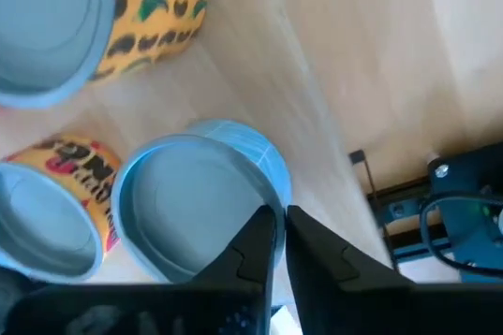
Give the lateral move that would center the gripper on the can at column 201, row 206. [cm] Answer: 3.2 cm left
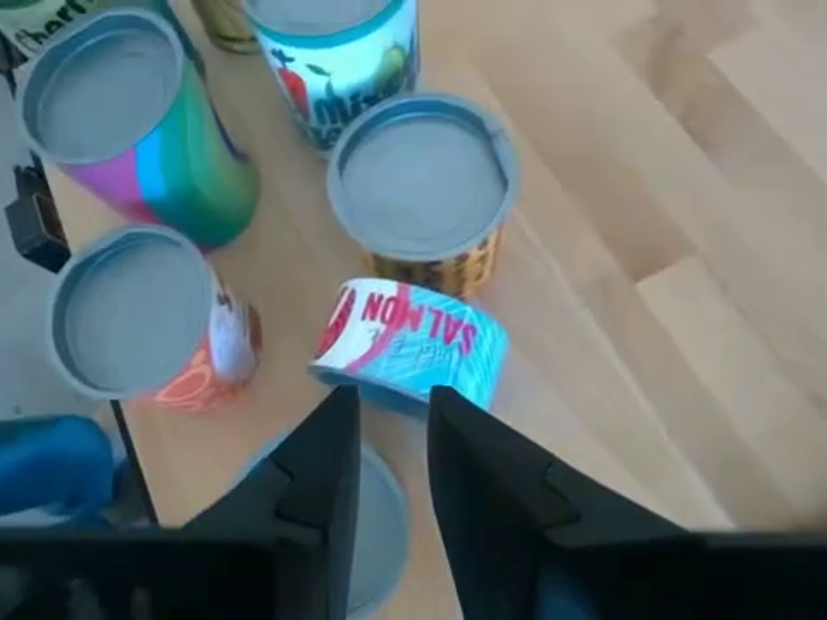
Give the lateral move that would center the gripper on the tipped can. [cm] Answer: 0.9 cm right
